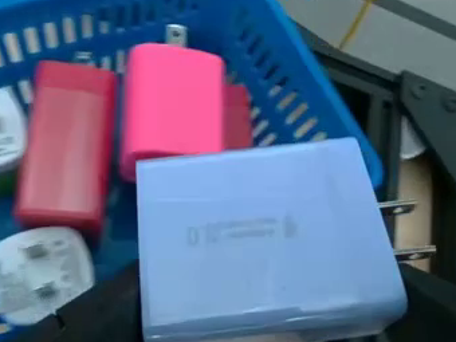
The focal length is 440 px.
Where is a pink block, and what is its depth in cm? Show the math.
Position in the image: (175, 74)
Opposite edges: (124, 110), (225, 117)
Span in pixels = sqrt((225 - 124)^2 + (117 - 110)^2) = 101 px
Actual span ≈ 3.3 cm
Distance = focal length * actual span / span in pixels = 440 * 3.3 / 101 = 14.4 cm
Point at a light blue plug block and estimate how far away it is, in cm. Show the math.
Position in the image: (267, 252)
Opposite edges: (139, 261), (386, 233)
Span in pixels = sqrt((386 - 139)^2 + (261 - 233)^2) = 249 px
Actual span ≈ 5.0 cm
Distance = focal length * actual span / span in pixels = 440 * 5.0 / 249 = 8.8 cm
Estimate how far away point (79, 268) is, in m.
0.130
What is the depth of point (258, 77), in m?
0.179
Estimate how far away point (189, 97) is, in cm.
14.3
